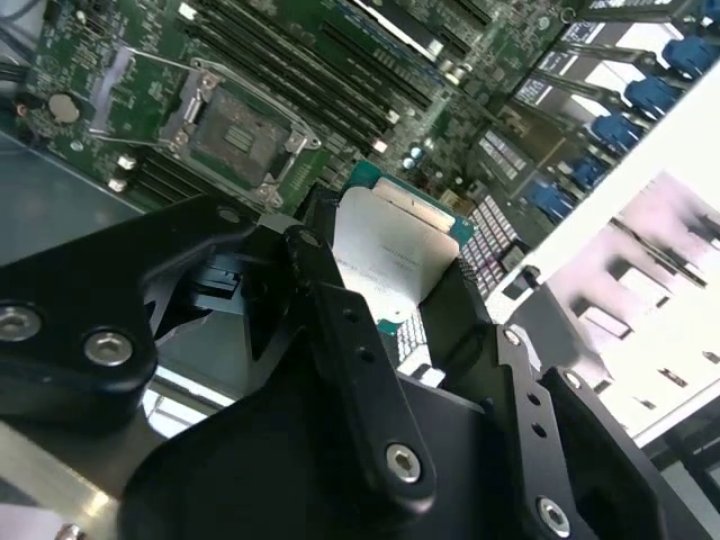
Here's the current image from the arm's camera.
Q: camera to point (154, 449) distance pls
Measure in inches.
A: 2.4
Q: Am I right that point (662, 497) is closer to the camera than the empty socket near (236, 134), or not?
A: yes
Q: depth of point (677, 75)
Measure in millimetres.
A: 195
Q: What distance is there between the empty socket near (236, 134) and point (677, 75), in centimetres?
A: 26.5
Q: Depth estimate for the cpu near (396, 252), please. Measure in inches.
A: 5.8
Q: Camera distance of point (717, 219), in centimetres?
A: 36.4
